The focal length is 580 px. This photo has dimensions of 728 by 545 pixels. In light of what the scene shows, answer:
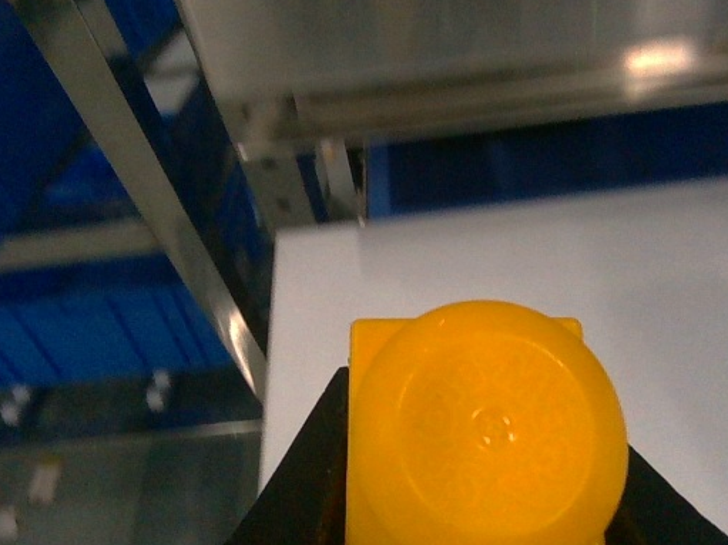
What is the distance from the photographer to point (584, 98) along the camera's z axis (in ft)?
0.896

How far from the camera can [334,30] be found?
0.231 metres

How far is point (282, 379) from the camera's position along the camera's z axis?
0.291 metres

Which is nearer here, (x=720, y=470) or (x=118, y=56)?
(x=720, y=470)

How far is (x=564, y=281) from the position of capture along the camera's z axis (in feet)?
1.002

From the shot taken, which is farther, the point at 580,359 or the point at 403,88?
the point at 403,88

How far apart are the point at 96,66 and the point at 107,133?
0.165ft

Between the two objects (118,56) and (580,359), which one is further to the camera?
(118,56)

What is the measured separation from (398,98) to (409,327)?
0.227m

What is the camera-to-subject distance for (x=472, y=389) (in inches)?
2.51

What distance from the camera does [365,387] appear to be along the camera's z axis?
2.80 inches

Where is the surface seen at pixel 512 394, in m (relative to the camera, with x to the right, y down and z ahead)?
(0.016, 0.013, 0.063)

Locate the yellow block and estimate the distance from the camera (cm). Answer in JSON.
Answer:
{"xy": [486, 444], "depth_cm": 6.1}

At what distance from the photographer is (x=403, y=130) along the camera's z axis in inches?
11.05

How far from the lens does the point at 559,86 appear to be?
27.4cm

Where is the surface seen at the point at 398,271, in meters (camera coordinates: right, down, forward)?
(0.019, -0.001, 0.325)

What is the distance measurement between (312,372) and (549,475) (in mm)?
240

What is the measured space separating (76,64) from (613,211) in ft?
1.098
